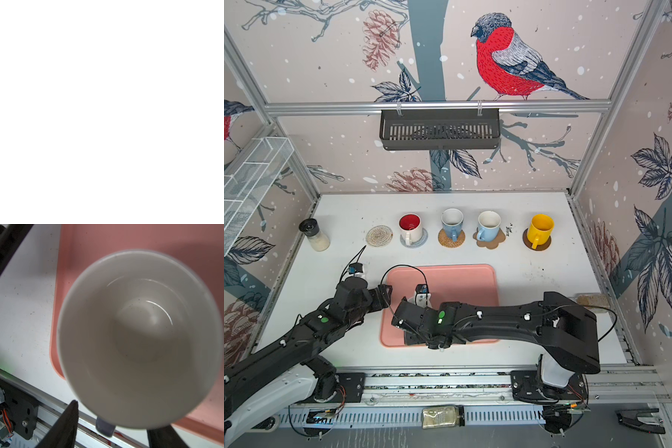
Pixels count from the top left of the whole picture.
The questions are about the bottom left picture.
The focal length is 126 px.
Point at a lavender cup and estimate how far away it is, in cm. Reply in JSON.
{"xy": [140, 340], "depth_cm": 13.6}
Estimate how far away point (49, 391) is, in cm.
20.8
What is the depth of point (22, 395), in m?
0.218
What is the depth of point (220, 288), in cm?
12.0
